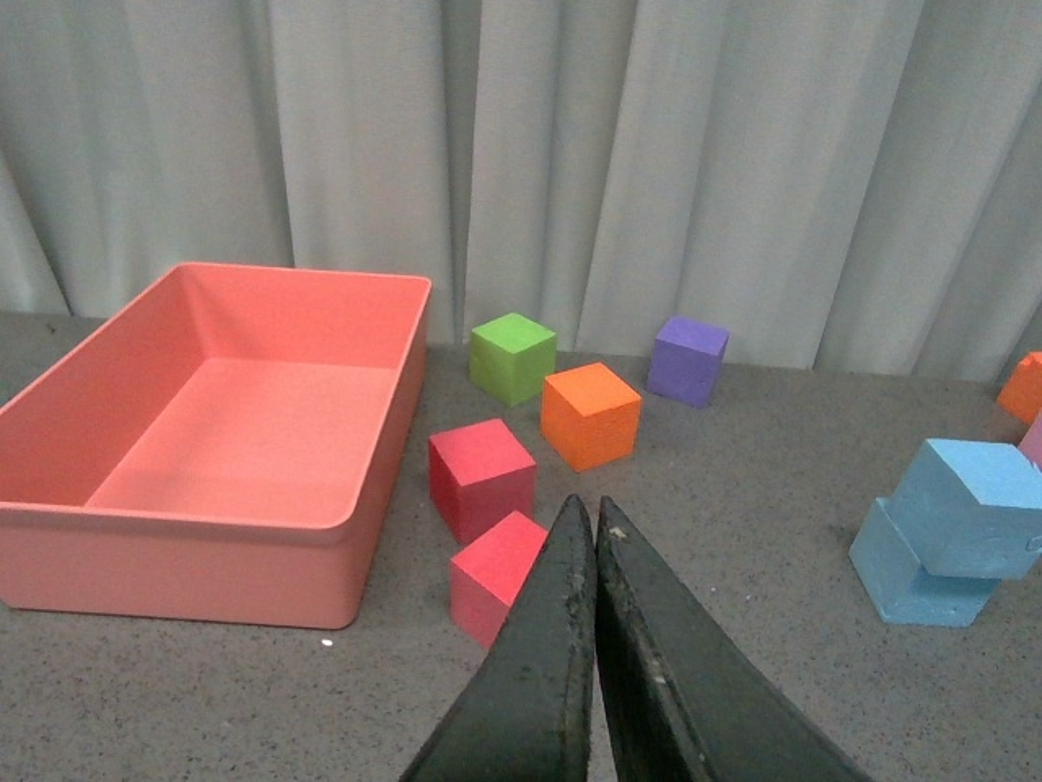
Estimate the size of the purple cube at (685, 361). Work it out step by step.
Actual size ≈ 8.0 cm
Opposite edges: (675, 399), (696, 322)
Size in the image = √((696 − 675)² + (399 − 322)²) = 80 px
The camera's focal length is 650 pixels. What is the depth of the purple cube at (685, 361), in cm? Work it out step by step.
Distance from the camera = focal length × actual size / size in the image = 650 × 8.0 / 80 = 65.0 cm
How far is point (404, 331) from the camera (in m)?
0.649
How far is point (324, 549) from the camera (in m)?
0.354
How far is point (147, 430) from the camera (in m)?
0.560
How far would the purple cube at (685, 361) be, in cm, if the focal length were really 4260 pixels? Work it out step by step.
Distance from the camera = focal length × actual size / size in the image = 4260 × 8.0 / 80 = 426.0 cm
